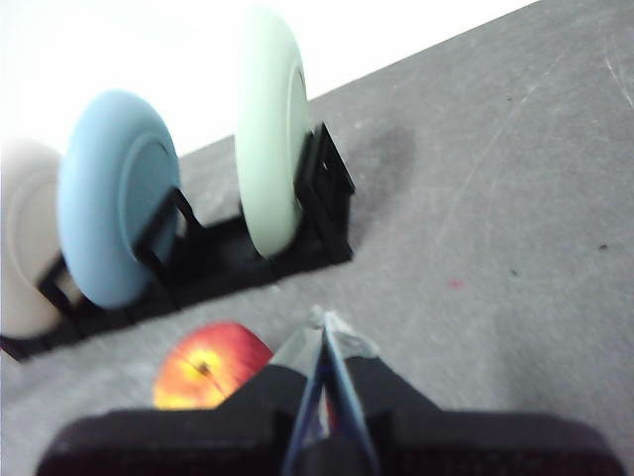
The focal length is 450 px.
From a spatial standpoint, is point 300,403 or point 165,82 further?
point 165,82

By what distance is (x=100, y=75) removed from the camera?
2.542 feet

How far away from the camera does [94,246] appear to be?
345mm

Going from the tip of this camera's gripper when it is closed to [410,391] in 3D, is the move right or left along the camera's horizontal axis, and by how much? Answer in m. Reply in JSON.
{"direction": "right", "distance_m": 0.017}

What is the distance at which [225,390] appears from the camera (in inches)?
9.31

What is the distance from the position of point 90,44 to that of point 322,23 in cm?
38.7

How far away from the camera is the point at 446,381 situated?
0.251 meters

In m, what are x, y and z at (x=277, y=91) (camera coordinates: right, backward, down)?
(-0.031, -0.297, -0.096)

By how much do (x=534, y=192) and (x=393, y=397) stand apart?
29.6 centimetres

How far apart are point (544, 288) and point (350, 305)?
130mm

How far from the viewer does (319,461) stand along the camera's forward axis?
0.218 ft

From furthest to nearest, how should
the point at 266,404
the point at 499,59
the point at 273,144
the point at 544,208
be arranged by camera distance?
the point at 499,59 → the point at 544,208 → the point at 273,144 → the point at 266,404

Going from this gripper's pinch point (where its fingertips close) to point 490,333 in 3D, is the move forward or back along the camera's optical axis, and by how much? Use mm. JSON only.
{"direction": "forward", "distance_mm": 127}

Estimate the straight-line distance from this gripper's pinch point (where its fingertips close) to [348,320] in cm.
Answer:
19.0

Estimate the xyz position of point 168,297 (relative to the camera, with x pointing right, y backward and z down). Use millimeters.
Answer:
(-146, -418, 56)

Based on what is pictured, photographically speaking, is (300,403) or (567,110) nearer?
(300,403)

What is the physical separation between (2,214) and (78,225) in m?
0.120

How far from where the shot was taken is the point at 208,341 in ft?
0.875

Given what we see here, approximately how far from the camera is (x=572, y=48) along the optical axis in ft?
1.592

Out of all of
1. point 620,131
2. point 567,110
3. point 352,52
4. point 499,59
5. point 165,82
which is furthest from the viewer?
point 165,82

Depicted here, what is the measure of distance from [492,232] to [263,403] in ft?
0.914

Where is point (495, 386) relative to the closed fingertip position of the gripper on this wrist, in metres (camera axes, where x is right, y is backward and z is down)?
(0.090, -0.102, 0.053)

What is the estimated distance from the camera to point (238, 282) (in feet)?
1.320

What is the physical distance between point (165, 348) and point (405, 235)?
228 millimetres

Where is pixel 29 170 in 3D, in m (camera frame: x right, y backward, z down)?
(-0.283, -0.429, -0.064)

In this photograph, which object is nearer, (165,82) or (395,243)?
(395,243)

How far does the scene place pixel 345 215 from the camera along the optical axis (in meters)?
0.413
